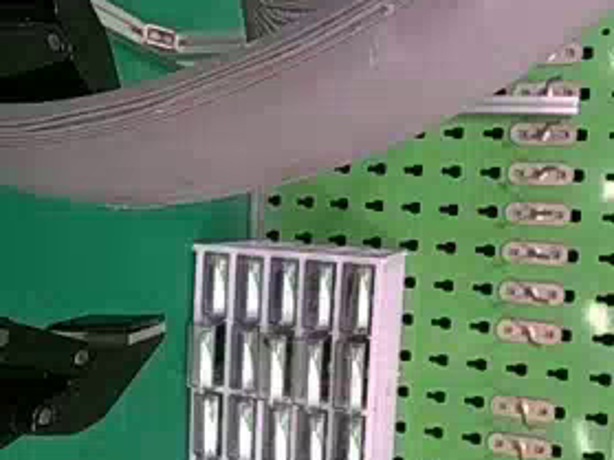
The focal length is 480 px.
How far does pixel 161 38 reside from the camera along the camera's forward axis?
44.9 cm

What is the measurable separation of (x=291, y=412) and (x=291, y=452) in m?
0.044

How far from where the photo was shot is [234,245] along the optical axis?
57.6cm

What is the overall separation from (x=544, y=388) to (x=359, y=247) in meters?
0.297

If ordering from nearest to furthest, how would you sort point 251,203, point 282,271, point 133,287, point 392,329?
point 133,287
point 282,271
point 392,329
point 251,203

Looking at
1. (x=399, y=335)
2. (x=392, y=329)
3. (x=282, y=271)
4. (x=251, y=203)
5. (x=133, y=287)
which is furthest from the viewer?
(x=251, y=203)

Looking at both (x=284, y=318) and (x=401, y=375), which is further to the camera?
(x=401, y=375)

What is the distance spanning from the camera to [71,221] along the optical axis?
0.410m

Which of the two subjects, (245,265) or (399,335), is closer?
(245,265)

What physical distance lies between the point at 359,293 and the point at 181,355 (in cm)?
22.5

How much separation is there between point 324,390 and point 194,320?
0.556ft

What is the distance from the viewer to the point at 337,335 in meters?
0.495

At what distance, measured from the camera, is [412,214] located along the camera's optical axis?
2.039 feet

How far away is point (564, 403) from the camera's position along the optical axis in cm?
55.2

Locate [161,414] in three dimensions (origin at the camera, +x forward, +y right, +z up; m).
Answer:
(0.529, -0.156, -0.201)

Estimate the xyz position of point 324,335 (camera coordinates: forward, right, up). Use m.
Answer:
(0.499, 0.019, -0.111)

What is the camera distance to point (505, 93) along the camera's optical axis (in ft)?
1.903

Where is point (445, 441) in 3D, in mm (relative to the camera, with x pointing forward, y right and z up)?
(606, 184, -281)

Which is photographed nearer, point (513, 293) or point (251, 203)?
point (513, 293)

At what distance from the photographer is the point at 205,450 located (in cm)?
54.9

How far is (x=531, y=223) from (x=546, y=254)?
0.043m

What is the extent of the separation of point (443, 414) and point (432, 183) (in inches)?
12.09

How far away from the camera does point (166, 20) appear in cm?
50.5
